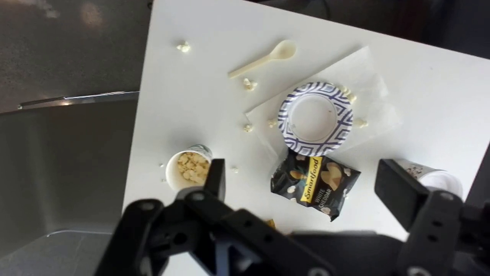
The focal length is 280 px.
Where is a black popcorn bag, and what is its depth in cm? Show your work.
Position in the image: (312, 179)
Edges: (280, 164), (345, 196)
Apparent span = √((345 − 280)² + (196 − 164)²) = 72 px
Actual span ≈ 15.4 cm
Depth = focal length × actual span ÷ apparent span = 280 × 15.4 ÷ 72 = 59.9 cm
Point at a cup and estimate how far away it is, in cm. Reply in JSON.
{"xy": [177, 183], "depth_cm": 54.1}
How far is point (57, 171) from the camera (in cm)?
92.6
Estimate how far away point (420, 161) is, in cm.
62.0
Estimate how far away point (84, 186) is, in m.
0.940
